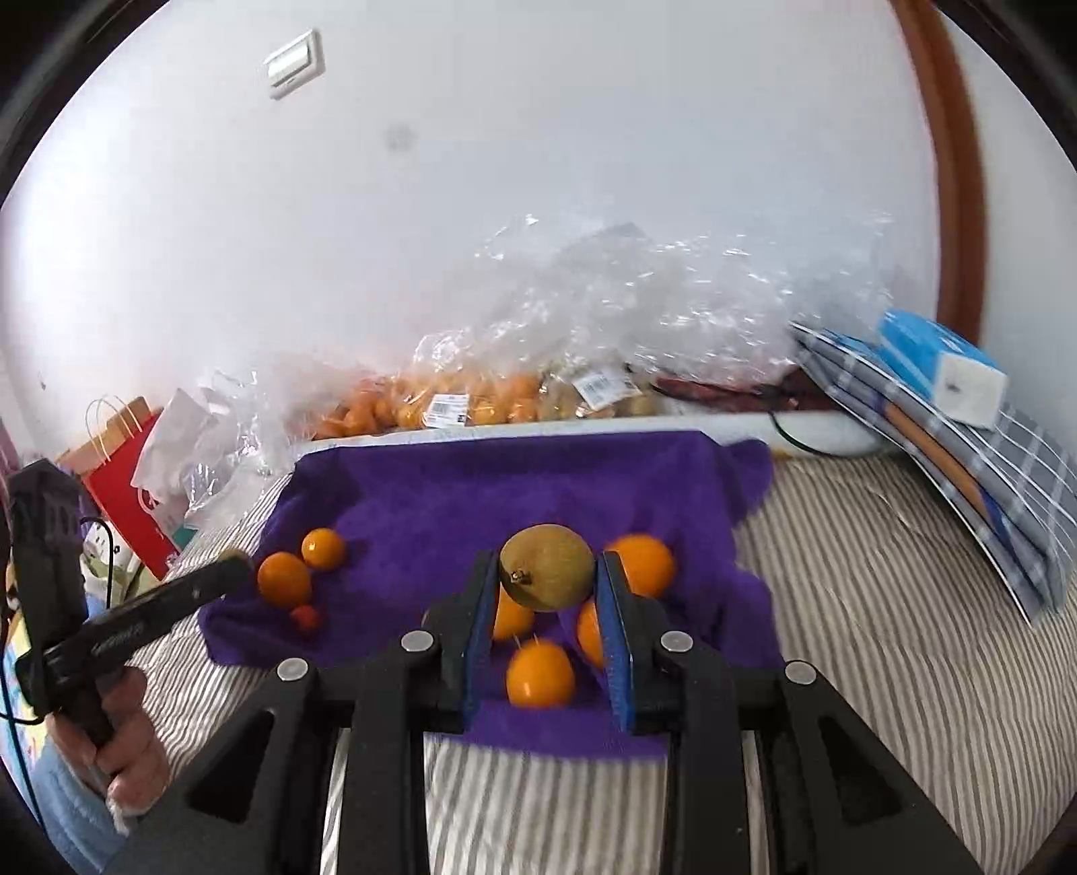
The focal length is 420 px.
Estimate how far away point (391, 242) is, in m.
0.41
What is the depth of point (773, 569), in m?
0.22
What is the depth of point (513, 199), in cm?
37.8
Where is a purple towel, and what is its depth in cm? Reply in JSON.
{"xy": [417, 511], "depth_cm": 31.9}
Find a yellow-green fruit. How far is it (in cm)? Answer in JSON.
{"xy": [547, 566], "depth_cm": 11.1}
